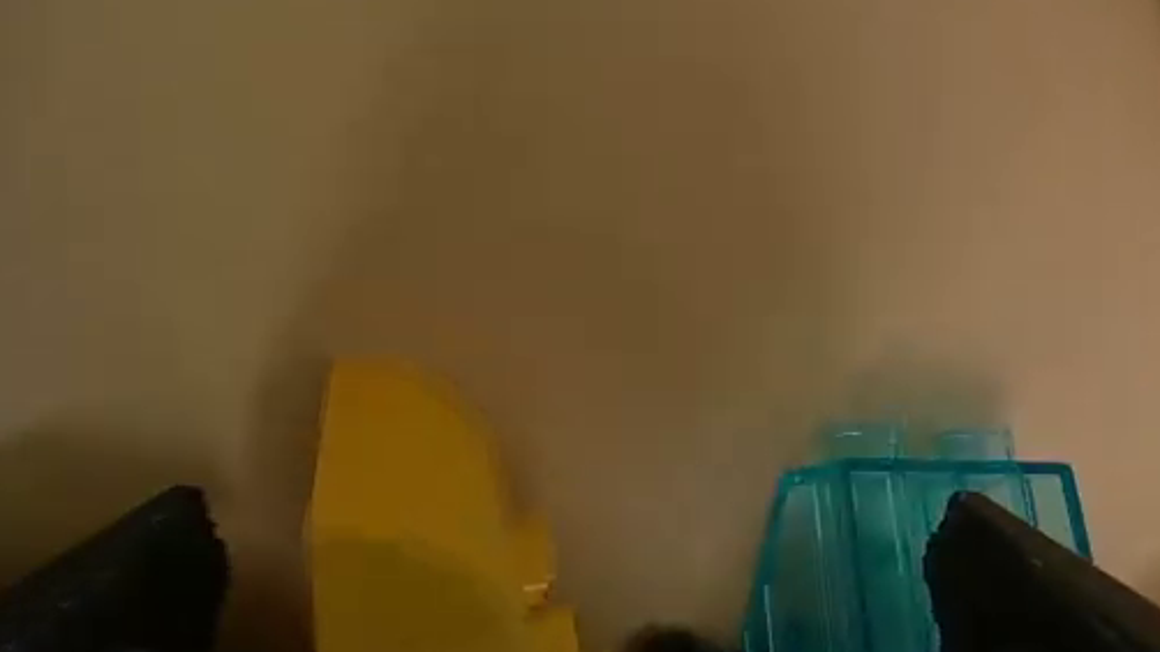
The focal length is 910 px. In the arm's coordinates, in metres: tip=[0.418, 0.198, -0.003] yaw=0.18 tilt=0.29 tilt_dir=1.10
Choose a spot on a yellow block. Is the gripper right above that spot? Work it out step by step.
Yellow block: pixel (414, 588)
Going straight down, the gripper lands at: (546, 464)
Gap right in the image ≈ -0.017 m
Gap up in the image ≈ 0.007 m, after correcting for the viewing angle (in raw pixels, the point is below the landing spot)
Image right, in the arm's axes = (cos(yaw), sin(yaw)) = (cos(0.18), sin(0.18)) = (0.984, 0.179)
Image up, in the arm's axes = (-sin(yaw), cos(yaw)) = (-0.179, 0.984)
Move = gap right · image right + gap up · image up = -0.017 · (0.984, 0.179) + 0.007 · (-0.179, 0.984) = (-0.018, 0.004) m
Goal = tip + move = (0.418, 0.198) + (-0.018, 0.004) = (0.400, 0.202) m
Length of the move = √((-0.018)² + 0.004²) = 0.018 m
Lined up (within 0.02 m)? 0.018 < 0.02, so yes
